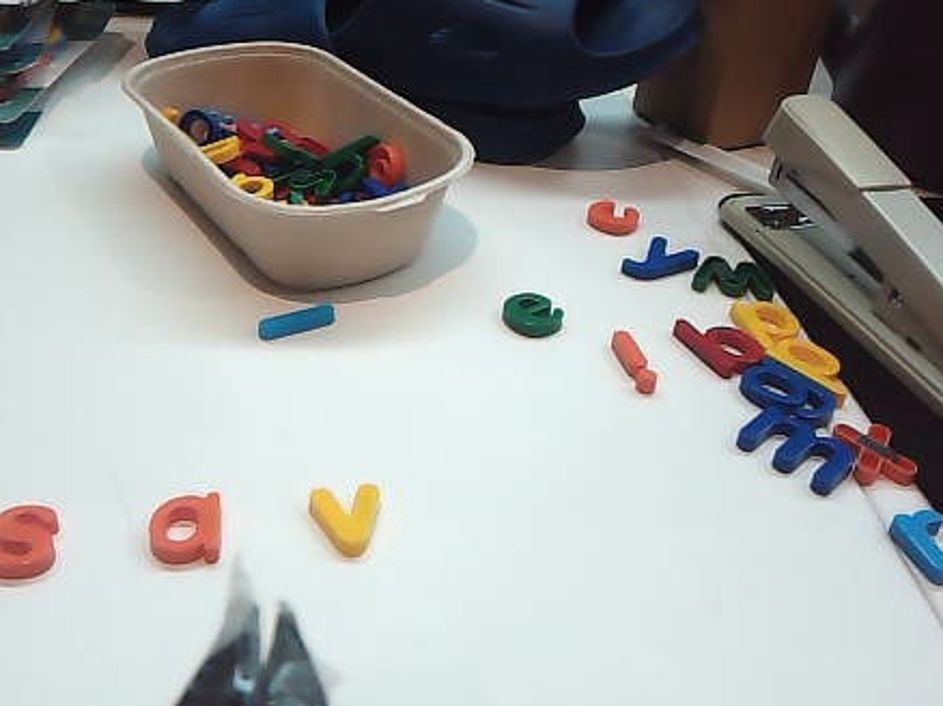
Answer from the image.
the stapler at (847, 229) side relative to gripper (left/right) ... Right.
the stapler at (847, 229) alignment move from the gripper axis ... Right: 0.203 m, down: 0.119 m.
